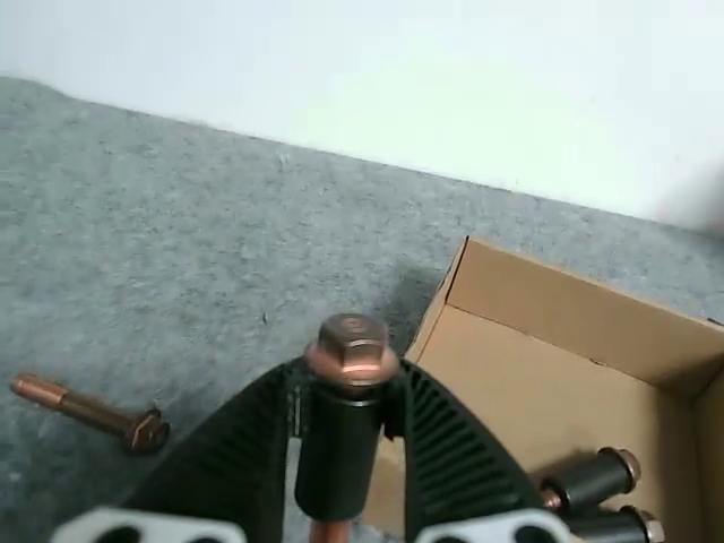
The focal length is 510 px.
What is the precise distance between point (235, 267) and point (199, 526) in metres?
0.261

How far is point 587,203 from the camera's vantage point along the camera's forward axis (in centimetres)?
44.1

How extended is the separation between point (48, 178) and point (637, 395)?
410mm

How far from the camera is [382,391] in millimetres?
114

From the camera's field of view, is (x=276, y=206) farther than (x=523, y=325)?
Yes

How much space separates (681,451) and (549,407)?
69 mm

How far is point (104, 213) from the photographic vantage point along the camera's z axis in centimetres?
34.1

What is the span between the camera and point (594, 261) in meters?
0.392

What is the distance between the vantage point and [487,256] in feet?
0.934

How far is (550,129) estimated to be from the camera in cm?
40.9

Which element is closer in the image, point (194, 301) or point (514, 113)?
point (194, 301)

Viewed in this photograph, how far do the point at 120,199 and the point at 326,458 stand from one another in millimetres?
308

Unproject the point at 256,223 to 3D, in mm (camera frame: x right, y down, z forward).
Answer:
(-85, -35, 362)

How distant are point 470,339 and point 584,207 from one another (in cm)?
22.8

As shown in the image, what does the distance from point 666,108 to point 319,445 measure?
396 mm

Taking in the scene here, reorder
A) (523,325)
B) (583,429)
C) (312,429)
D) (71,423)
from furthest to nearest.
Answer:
(523,325) → (583,429) → (71,423) → (312,429)

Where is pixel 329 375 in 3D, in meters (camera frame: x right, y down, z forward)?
(-0.010, 0.022, 0.109)

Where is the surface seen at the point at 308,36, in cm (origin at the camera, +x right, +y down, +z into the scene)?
(-5.2, -17.9, 38.9)

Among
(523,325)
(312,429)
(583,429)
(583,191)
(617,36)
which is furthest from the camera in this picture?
(583,191)

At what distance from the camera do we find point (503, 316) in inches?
11.93

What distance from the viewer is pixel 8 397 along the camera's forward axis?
8.89 inches

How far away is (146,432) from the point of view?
21.5 cm

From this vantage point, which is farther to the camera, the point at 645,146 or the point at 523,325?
the point at 645,146
